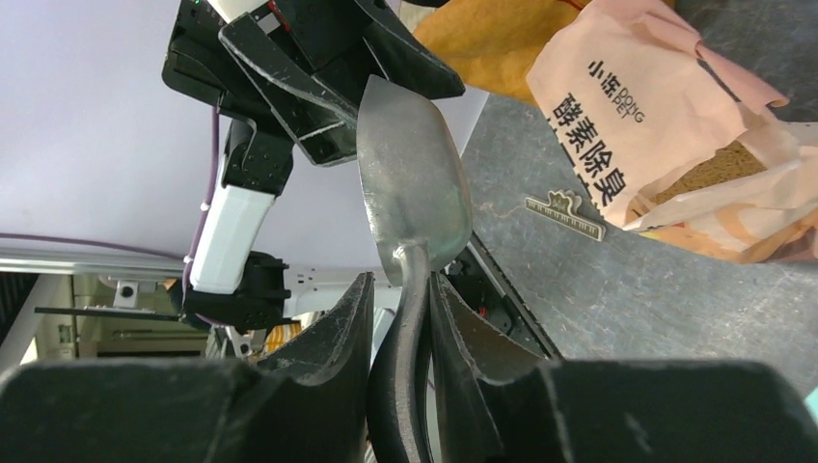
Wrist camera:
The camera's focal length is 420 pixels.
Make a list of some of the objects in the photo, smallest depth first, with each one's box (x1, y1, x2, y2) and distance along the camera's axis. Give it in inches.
- pink paper bag: [527, 0, 818, 262]; 11.4 in
- yellow cloth: [414, 0, 590, 105]; 18.9 in

